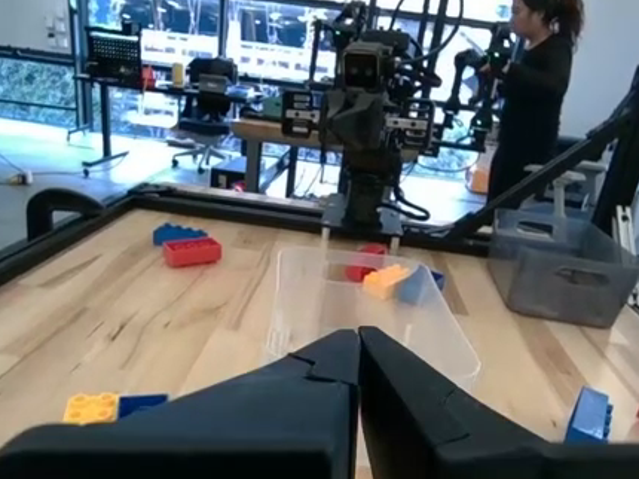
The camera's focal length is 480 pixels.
1. If the gripper's shell got scuffed by the yellow block at [89, 408], which side, left or right in the camera's view, would the scuff most likely be on?
left
2. Scanning the picture right to left like Arabic text, which would you reach first, the yellow block at [89, 408] or the blue block at [589, 429]?
the blue block
